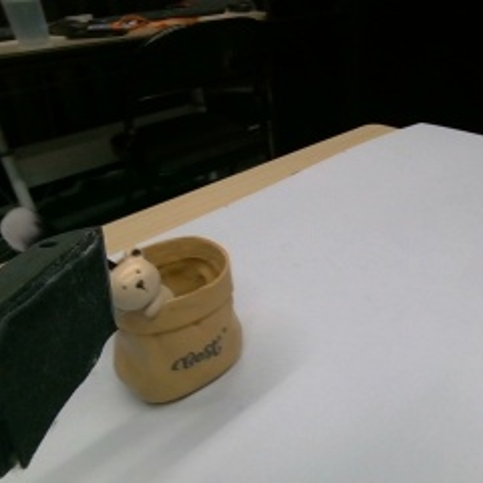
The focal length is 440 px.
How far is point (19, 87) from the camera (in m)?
1.62
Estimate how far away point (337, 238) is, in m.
0.43
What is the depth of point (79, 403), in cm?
27.7
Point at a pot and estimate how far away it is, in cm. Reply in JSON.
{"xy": [174, 318], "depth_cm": 24.4}
